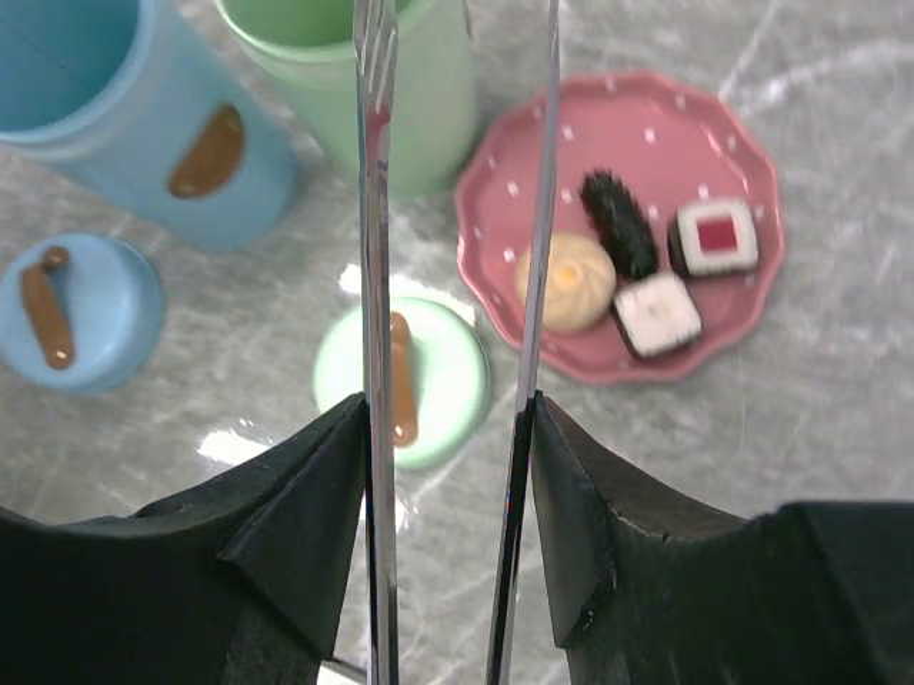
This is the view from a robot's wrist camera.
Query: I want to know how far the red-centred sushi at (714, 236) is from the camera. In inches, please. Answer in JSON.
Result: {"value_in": 12.6}
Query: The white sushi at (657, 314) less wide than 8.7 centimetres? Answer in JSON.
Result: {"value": true}
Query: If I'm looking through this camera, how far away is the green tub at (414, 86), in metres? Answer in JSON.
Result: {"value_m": 0.260}
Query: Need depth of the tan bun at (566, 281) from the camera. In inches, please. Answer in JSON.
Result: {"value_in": 12.4}
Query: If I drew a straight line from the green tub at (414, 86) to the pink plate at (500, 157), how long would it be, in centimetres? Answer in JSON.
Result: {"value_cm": 11.0}
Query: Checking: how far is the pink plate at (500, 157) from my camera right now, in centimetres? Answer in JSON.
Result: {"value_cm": 36.1}
